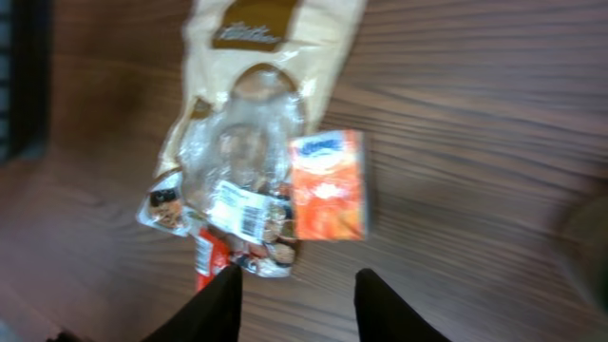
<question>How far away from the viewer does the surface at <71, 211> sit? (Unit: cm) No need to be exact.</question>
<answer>39 cm</answer>
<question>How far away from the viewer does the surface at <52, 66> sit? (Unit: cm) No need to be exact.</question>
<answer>39 cm</answer>
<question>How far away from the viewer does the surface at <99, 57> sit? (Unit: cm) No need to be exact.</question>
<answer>35 cm</answer>
